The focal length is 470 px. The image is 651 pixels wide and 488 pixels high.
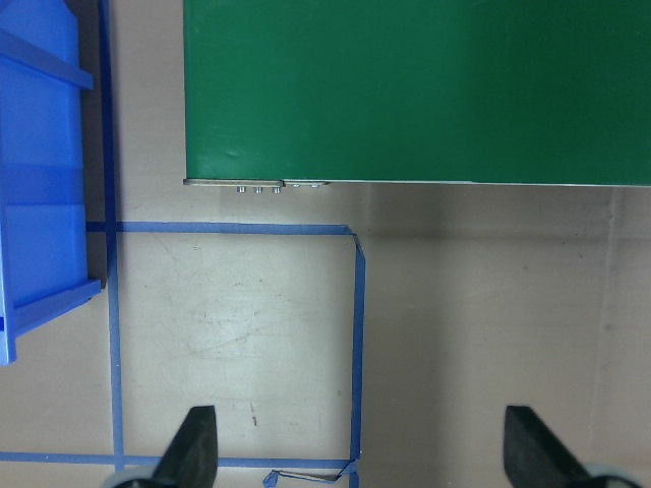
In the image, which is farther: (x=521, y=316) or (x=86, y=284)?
(x=521, y=316)

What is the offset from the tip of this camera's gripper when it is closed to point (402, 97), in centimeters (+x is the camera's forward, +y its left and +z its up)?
(20.9, -4.5, 17.4)

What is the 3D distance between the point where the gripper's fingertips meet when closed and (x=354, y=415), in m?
0.332

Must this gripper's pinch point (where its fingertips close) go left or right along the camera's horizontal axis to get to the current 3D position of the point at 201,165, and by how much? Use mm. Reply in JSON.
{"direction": "left", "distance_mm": 112}

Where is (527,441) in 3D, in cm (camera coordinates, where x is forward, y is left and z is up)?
(12.9, -5.4, -5.4)

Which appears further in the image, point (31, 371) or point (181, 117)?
point (31, 371)

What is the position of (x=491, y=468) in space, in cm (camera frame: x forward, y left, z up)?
(48.0, -16.7, -22.7)

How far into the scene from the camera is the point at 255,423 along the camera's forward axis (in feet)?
1.555

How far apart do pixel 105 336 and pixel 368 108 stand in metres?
0.332

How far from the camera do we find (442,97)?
1.211 feet

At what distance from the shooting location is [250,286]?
457 millimetres

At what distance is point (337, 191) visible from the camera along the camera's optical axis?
0.446 m

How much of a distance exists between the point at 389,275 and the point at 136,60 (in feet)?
1.010

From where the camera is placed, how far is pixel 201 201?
1.469 feet

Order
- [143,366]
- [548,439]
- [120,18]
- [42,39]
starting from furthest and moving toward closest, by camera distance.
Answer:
[143,366] > [120,18] > [42,39] > [548,439]

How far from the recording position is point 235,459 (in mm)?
478

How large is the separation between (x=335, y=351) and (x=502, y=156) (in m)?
0.237

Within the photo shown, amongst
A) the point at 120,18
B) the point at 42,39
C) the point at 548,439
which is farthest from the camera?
the point at 120,18

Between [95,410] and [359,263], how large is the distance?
303 millimetres

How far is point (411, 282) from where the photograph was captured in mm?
457

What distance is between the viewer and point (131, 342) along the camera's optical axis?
0.464 m

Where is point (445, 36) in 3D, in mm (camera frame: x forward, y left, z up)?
(364, -90, 162)

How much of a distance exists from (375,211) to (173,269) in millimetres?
203

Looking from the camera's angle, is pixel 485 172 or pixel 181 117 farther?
pixel 181 117

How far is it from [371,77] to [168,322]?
29.6 centimetres

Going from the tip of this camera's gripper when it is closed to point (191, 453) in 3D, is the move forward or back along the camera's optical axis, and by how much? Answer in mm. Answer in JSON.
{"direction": "back", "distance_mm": 41}

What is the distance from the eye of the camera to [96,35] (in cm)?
42.9
